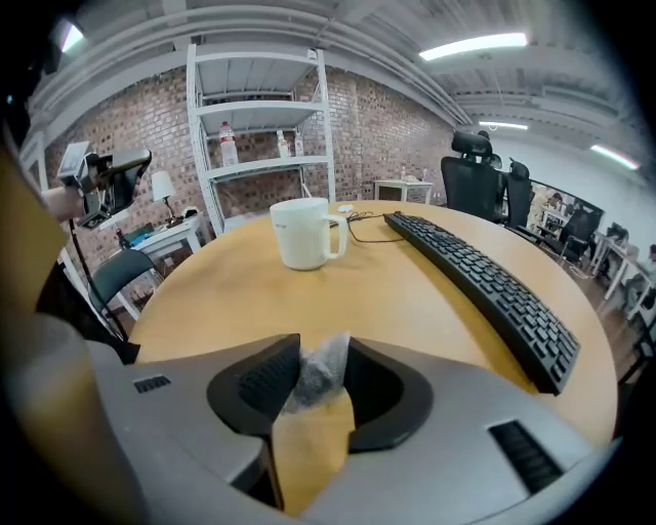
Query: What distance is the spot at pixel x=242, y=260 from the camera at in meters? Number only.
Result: 0.284
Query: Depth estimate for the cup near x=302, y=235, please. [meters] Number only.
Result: 0.210
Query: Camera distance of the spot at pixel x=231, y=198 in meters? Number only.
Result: 1.314
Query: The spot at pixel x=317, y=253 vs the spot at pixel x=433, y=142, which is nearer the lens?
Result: spot at pixel x=317, y=253
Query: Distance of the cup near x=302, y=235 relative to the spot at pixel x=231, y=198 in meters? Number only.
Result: 1.557
